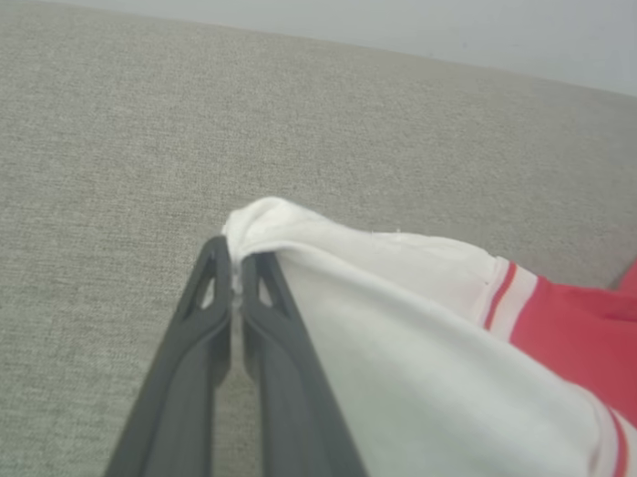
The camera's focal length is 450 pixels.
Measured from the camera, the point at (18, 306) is 6.0 in away.
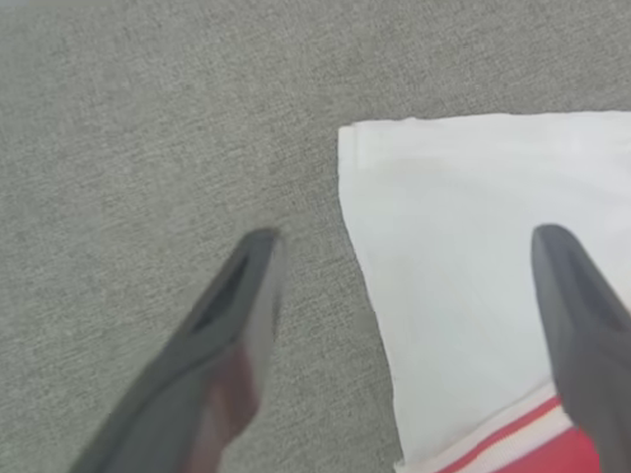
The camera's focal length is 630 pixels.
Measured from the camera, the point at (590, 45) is 9.5 in away.
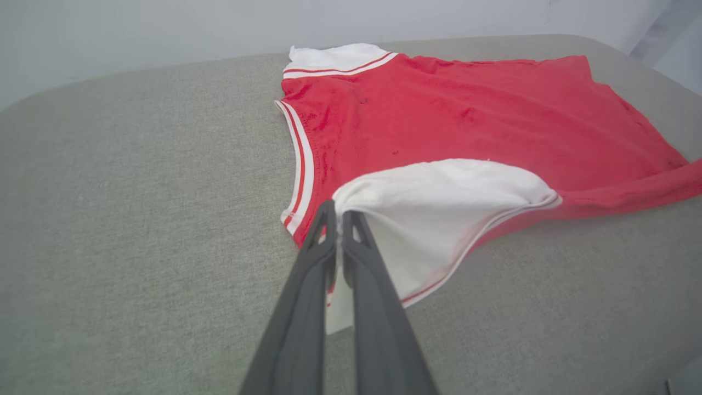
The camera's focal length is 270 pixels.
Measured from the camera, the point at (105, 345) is 6.1 in away.
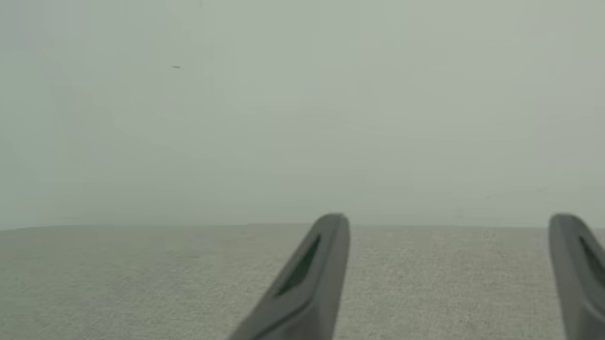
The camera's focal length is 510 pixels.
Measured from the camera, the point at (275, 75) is 27.7 in away.
